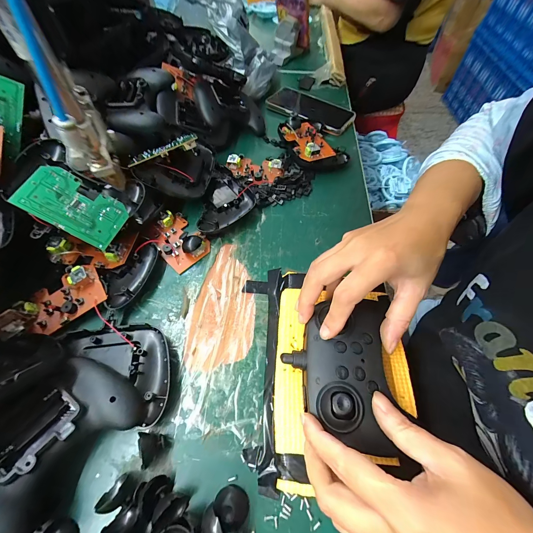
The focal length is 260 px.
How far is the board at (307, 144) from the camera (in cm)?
41.1
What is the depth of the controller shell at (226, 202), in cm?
36.4
